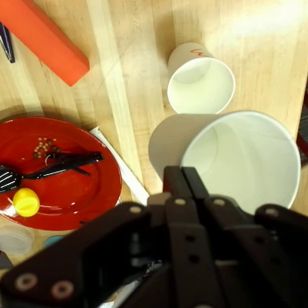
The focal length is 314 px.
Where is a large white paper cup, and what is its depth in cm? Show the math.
Pixel: (247, 160)
Opposite edges: (158, 125), (298, 179)
Size in pixels = √((298 − 158)² + (179 − 125)²) = 150 px
True size ≈ 10.1 cm
Depth = focal length × true size / size in pixels = 314 × 10.1 / 150 = 21.1 cm
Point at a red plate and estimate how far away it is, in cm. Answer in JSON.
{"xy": [57, 216], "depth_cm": 60.6}
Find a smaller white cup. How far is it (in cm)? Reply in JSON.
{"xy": [202, 83], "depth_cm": 42.8}
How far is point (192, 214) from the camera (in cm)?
11.7
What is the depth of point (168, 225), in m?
0.10
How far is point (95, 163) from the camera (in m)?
0.53
